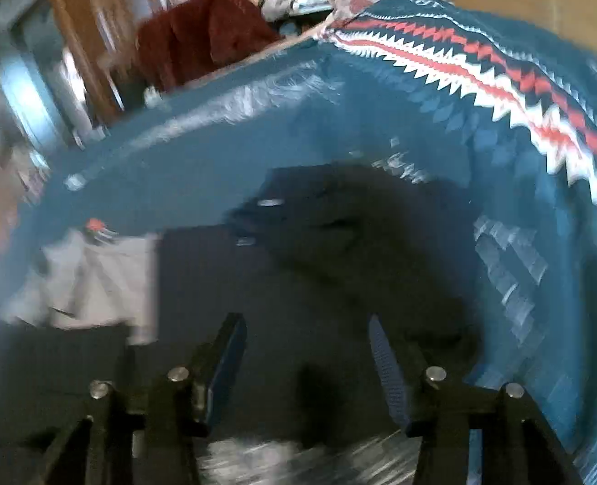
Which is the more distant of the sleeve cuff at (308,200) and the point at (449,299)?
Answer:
the sleeve cuff at (308,200)
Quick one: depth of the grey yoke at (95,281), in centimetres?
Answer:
28.5 centimetres
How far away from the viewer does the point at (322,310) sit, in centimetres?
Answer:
19.5 centimetres
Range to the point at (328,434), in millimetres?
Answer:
136 millimetres
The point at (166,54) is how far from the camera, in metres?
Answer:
0.992 metres
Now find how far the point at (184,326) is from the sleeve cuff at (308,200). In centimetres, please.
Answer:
16.7 centimetres
